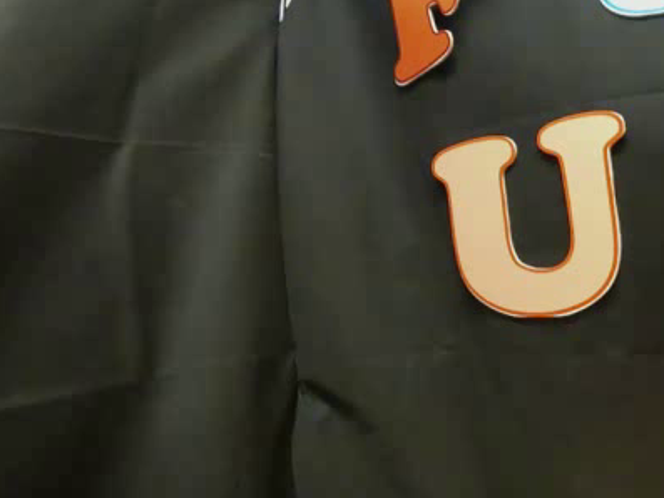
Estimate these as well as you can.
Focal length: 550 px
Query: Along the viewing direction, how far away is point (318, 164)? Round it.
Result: 0.95 m
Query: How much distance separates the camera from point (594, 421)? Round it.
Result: 0.63 m
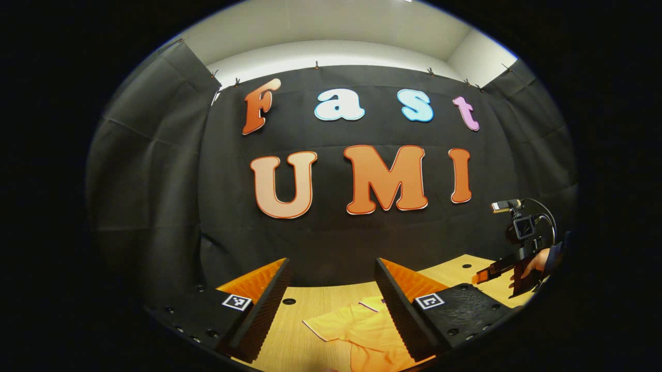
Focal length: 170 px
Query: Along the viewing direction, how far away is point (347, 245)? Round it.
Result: 0.69 m
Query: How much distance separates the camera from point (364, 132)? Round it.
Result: 0.73 m
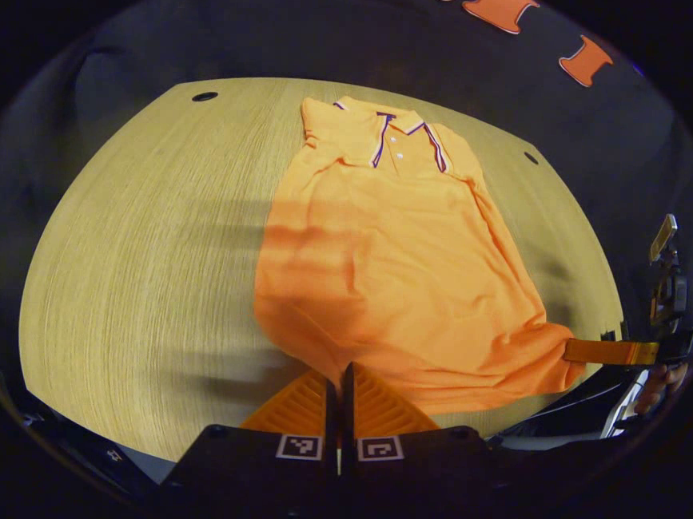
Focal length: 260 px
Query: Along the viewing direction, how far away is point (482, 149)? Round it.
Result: 0.45 m
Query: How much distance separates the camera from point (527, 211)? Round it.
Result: 0.37 m
